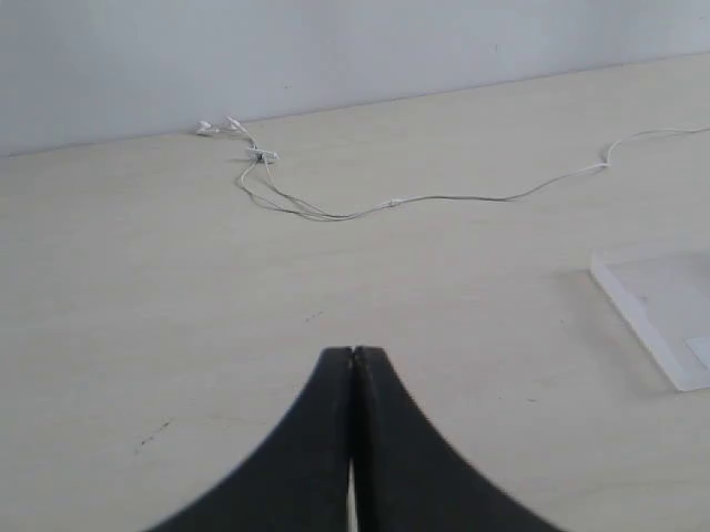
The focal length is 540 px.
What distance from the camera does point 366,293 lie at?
389 mm

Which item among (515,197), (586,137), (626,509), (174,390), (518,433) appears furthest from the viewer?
(586,137)

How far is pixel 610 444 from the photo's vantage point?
0.914 feet

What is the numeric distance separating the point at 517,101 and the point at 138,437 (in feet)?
1.66

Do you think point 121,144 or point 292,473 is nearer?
point 292,473

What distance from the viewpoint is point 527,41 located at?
0.63 m

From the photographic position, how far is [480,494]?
0.218ft

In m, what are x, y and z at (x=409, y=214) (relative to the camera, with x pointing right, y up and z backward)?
(0.048, 0.023, -0.462)

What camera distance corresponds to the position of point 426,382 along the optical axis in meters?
0.32

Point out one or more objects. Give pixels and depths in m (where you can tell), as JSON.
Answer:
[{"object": "earbuds", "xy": [234, 124], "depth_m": 0.640}, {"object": "clear case", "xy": [657, 303]}, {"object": "white earphone cable", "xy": [393, 203]}]

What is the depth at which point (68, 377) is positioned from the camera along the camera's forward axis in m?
0.36

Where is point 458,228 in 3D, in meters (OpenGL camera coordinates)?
(0.085, 0.010, -0.437)

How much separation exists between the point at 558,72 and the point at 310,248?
1.364 feet

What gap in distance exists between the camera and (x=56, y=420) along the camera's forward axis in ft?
1.08

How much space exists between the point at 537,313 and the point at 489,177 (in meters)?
0.17

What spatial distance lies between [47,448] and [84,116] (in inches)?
16.71

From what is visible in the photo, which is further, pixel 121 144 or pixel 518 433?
pixel 121 144

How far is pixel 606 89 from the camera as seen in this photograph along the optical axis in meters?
0.61
